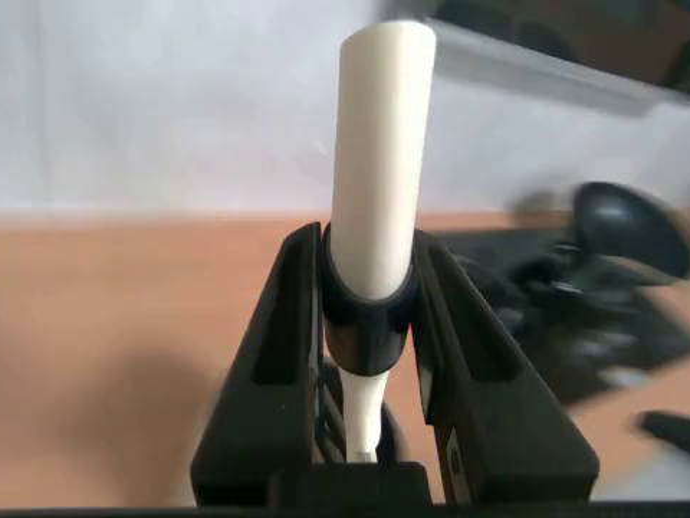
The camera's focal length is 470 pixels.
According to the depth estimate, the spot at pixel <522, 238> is 1.133 m from the camera.
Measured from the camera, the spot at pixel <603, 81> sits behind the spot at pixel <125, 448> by 0.448 m.
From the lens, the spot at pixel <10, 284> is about 0.524 m away.
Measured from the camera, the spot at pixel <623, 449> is 0.729 m away.
